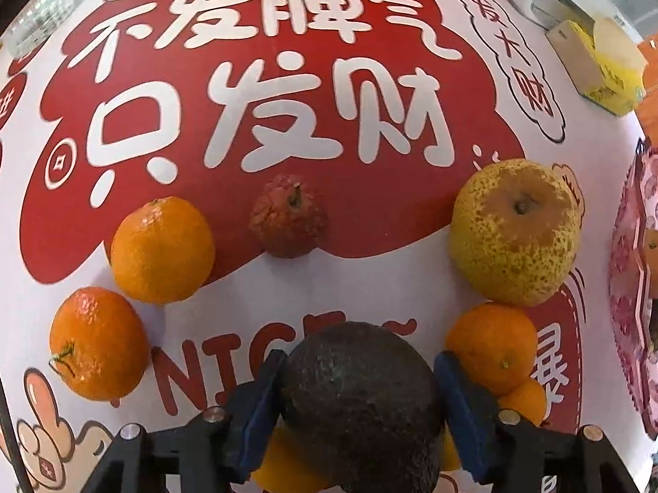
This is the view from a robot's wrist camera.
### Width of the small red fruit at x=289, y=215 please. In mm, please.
about 28 mm

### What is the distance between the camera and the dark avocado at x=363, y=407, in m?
about 0.081 m

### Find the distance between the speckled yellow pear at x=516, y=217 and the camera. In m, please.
about 0.109 m

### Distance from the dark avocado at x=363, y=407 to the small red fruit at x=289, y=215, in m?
about 0.069 m

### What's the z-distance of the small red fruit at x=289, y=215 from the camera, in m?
about 0.103 m

